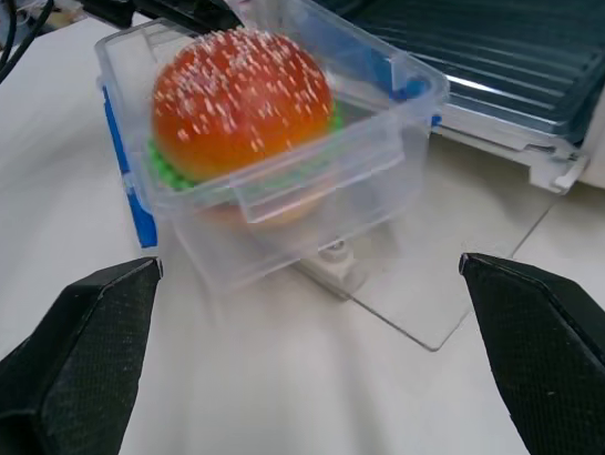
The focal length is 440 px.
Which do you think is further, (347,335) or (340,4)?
(340,4)

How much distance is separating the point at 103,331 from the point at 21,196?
1.135ft

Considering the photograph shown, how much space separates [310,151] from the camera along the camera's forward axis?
0.173 meters

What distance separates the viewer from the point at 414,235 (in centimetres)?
25.3

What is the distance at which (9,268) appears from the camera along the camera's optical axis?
296 mm

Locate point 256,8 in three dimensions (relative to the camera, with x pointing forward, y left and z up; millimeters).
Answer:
(319, 33, 159)

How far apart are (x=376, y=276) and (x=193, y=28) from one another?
0.645 ft

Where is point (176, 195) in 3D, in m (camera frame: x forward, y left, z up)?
(0.161, 0.046, 0.012)

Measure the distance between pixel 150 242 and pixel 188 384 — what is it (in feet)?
0.240

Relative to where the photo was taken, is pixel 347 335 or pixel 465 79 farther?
pixel 465 79

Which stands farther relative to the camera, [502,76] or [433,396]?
[502,76]

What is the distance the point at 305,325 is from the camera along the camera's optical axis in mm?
224

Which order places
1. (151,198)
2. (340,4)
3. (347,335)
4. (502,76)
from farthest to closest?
(340,4), (502,76), (347,335), (151,198)

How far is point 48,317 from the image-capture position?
0.225 feet

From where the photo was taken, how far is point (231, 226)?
0.192m

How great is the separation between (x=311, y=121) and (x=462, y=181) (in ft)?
0.402

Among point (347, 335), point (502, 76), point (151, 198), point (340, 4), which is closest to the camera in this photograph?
point (151, 198)

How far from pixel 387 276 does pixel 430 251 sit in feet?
0.096

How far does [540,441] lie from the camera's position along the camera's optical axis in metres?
0.072

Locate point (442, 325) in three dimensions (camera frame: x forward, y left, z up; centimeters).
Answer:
(21.0, -6.7, -4.7)

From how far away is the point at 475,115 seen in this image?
0.249m

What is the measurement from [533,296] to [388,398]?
13.1 cm

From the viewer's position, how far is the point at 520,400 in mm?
78
